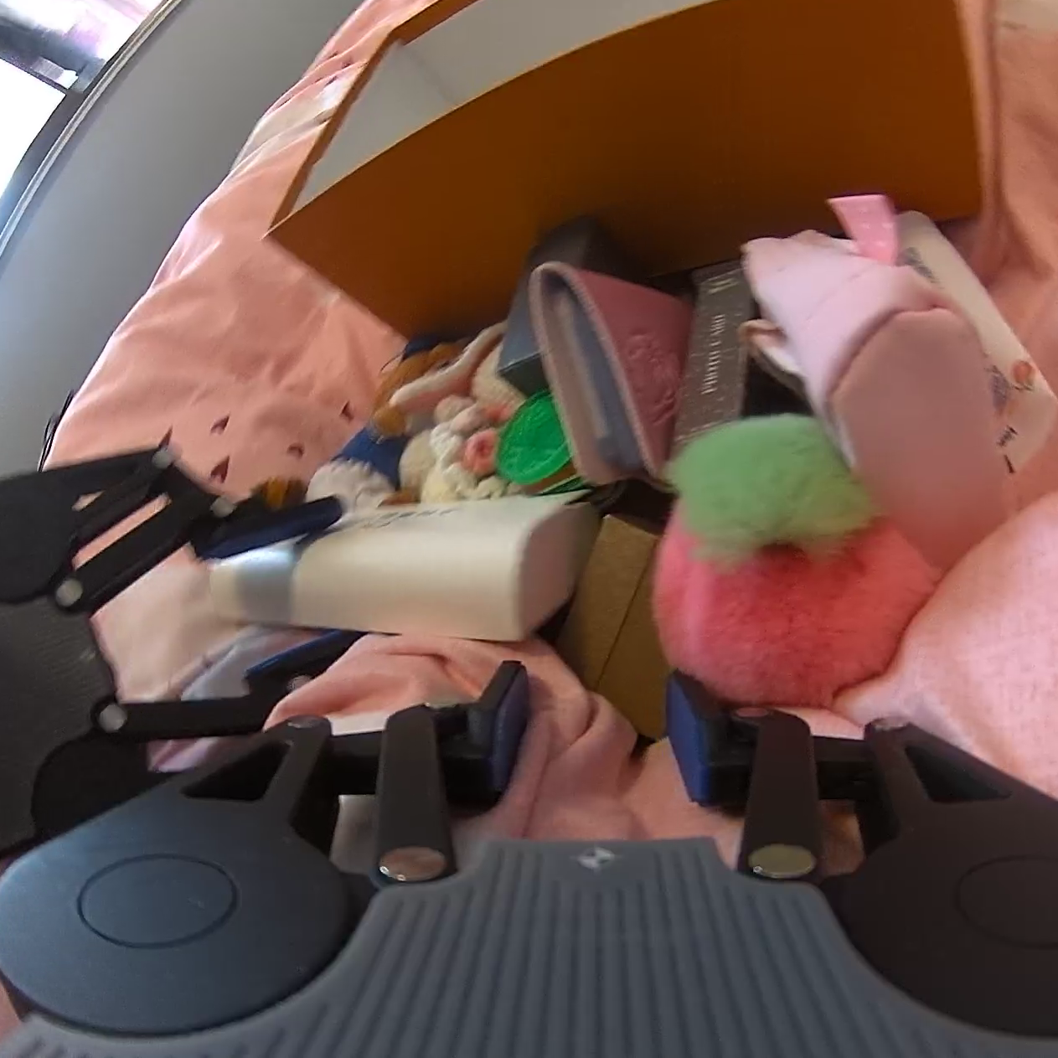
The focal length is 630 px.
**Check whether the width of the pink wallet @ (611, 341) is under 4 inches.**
Yes.

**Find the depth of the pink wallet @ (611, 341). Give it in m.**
It's 0.182 meters away.

